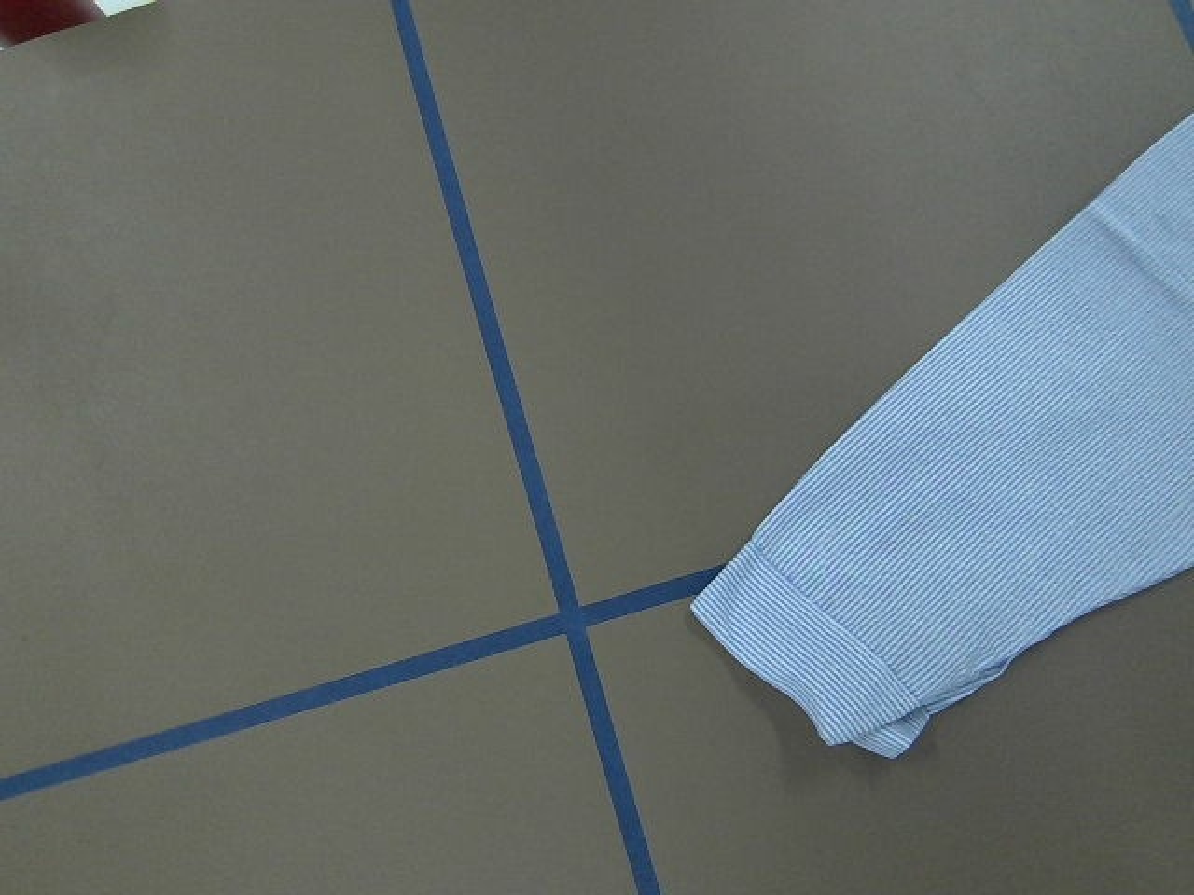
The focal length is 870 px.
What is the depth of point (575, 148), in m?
0.463
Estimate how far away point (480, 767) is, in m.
0.409
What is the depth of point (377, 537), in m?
0.431
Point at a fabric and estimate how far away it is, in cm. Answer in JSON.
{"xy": [1010, 493], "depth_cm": 41.8}
